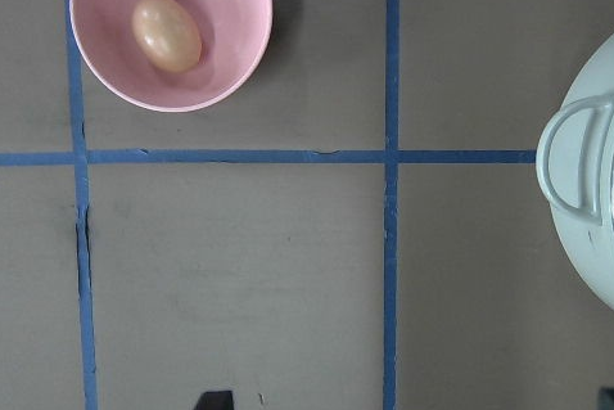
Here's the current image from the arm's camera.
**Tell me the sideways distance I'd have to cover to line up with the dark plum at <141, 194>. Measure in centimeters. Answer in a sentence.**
The camera can't see the dark plum from here.

